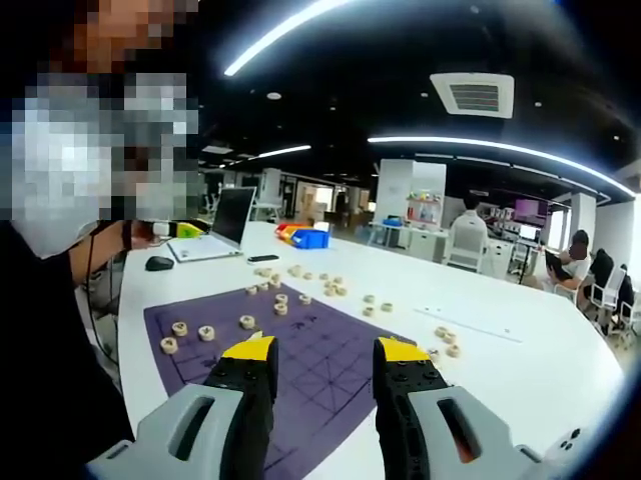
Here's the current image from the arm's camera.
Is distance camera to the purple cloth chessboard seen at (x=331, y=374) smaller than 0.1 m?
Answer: nope
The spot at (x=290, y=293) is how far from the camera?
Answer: around 0.50 m
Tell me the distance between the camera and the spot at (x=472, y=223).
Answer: around 2.17 m
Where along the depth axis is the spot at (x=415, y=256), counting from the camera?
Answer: around 3.07 m
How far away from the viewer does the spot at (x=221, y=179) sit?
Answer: around 5.17 m
